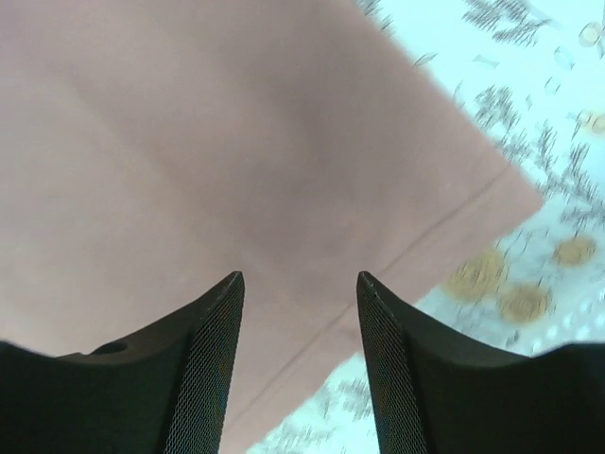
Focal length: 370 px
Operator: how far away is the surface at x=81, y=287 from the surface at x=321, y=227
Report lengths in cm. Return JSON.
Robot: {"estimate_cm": 14.2}
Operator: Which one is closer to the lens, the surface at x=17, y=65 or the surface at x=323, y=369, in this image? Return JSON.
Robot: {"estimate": "surface at x=17, y=65"}
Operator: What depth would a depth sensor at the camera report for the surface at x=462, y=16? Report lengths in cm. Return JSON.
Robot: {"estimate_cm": 15.7}
